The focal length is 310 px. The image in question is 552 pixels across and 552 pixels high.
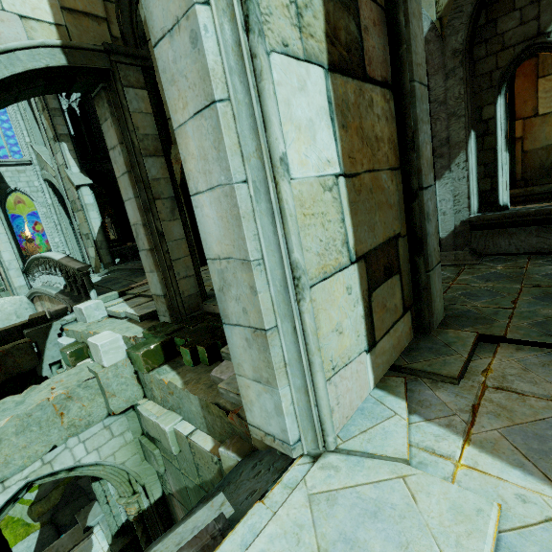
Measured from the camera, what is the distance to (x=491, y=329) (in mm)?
3253

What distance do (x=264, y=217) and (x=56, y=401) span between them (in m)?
4.62

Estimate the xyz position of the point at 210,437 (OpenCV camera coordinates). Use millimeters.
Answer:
(-851, 2079, 3893)

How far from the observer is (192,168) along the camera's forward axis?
186 cm

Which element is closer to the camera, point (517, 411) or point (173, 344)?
point (517, 411)

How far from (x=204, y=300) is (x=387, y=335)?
4.22m

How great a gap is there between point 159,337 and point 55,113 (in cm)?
1723

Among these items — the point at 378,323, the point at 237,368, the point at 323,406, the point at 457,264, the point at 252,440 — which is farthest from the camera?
the point at 457,264

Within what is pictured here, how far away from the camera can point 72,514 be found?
49.2 feet

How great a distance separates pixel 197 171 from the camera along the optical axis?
72.3 inches

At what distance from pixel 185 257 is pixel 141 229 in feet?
3.09

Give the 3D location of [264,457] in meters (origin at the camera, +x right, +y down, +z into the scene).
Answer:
(-0.10, 1.61, 2.70)

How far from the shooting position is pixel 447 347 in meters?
3.06

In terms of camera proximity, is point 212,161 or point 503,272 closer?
point 212,161

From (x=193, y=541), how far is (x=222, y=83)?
8.43ft

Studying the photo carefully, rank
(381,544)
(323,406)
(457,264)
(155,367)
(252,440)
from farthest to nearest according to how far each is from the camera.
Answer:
(457,264) → (155,367) → (252,440) → (323,406) → (381,544)

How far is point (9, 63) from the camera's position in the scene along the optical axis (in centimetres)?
397

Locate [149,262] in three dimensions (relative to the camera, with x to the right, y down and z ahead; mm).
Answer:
(-2404, -265, 5742)

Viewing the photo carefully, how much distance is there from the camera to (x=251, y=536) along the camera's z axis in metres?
1.69

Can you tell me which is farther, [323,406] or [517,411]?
[517,411]

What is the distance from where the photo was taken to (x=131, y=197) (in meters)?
5.45

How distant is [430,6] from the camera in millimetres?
5294

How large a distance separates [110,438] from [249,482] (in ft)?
12.3
